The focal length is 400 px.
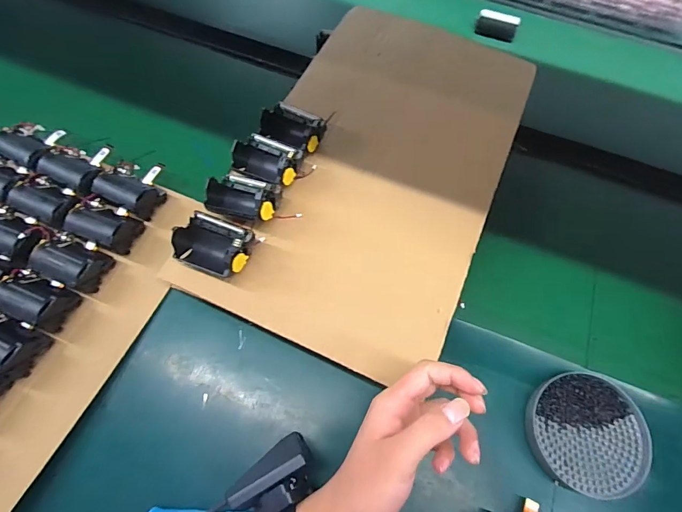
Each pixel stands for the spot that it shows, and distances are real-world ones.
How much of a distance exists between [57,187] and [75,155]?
46 millimetres

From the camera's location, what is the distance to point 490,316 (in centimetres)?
48.8

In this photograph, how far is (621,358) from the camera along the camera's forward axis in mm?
465

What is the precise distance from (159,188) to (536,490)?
0.523m

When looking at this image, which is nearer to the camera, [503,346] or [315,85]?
[503,346]

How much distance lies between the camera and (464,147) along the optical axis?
501mm

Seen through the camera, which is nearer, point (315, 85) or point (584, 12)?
point (315, 85)

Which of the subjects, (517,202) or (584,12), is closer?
(517,202)

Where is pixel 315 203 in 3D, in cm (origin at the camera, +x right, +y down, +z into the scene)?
(-3.0, -6.0, 46.4)

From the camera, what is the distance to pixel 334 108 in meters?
0.540

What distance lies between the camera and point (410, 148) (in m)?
0.499

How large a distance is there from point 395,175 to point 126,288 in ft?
1.107

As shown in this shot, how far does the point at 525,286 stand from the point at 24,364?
0.566m

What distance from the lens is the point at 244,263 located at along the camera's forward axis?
41.5 cm

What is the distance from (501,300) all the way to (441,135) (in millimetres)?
219

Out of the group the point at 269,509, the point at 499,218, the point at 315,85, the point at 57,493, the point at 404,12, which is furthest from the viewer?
the point at 404,12

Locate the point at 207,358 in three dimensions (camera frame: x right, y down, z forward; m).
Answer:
(-0.144, 0.110, 0.435)

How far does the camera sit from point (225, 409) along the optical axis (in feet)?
1.390

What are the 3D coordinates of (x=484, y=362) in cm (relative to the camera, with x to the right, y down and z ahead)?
(16.0, 11.9, 44.9)

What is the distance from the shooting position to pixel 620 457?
1.316ft

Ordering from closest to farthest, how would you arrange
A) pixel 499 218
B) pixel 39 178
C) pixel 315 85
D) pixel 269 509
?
pixel 269 509, pixel 39 178, pixel 315 85, pixel 499 218

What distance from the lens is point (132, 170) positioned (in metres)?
0.501

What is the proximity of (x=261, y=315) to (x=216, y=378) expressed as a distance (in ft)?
0.301
